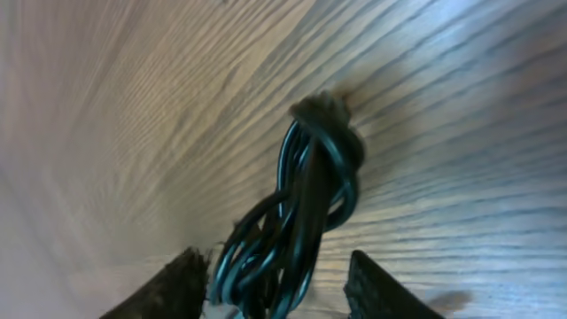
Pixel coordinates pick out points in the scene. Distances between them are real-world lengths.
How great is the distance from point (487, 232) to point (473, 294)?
0.040 meters

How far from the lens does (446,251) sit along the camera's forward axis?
0.506 feet

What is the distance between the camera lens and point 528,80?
112 mm

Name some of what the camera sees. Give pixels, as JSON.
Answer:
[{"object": "cables", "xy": [310, 190]}]

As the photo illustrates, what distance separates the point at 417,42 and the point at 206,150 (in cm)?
17.3

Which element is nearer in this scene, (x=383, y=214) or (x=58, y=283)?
(x=383, y=214)

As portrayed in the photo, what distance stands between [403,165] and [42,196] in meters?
0.753

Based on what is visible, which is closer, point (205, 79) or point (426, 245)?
point (426, 245)

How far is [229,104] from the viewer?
208 mm

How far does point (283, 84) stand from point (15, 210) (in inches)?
38.01

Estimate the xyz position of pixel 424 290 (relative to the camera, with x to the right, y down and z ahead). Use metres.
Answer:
(0.085, 0.079, 0.170)

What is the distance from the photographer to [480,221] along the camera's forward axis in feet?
0.457

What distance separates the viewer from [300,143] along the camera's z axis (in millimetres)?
156

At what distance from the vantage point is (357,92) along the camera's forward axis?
5.99 inches

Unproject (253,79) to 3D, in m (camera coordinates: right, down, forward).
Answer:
(-0.018, -0.051, 0.188)

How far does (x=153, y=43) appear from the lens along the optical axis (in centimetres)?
23.2

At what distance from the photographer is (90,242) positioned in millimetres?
527
